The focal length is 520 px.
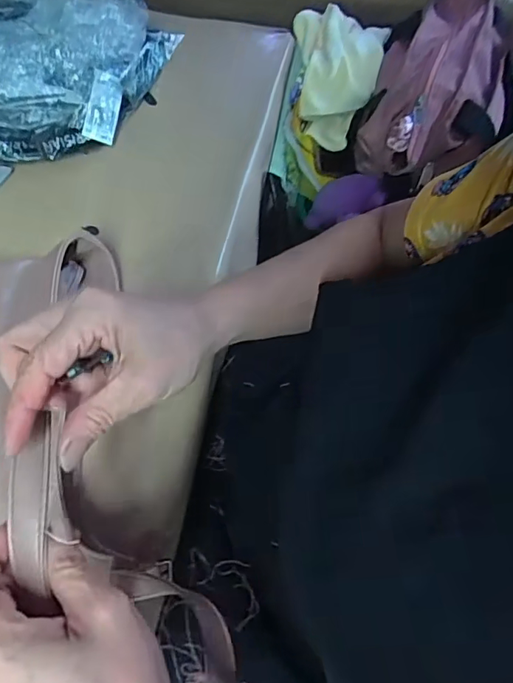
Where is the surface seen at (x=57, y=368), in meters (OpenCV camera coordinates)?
(-0.097, 0.013, 0.248)

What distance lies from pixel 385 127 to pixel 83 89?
0.33 meters

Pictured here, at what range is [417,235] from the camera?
14.37 inches

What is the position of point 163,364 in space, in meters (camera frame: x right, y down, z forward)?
(-0.050, 0.012, 0.275)

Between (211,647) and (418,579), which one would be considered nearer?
(418,579)

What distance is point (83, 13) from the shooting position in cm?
46.7

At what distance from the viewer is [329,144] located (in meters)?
0.66

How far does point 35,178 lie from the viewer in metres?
0.52

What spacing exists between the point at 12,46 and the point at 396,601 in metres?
0.52

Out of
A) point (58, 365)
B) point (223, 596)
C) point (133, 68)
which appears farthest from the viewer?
point (133, 68)

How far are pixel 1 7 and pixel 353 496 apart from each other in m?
0.64

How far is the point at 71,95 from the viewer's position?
0.49 m

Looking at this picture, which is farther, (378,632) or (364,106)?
(364,106)

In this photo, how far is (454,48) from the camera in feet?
1.86

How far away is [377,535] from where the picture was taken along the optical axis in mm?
278

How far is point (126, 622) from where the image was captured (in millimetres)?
235

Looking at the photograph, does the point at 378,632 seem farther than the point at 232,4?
No

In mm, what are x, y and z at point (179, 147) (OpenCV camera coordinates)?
(-88, -223, 576)

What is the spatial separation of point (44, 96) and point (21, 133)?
0.154 ft

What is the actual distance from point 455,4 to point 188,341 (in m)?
0.59

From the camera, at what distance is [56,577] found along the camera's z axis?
0.25 meters

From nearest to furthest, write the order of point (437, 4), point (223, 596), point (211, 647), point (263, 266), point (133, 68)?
1. point (211, 647)
2. point (263, 266)
3. point (223, 596)
4. point (133, 68)
5. point (437, 4)

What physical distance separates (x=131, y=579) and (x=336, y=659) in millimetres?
137
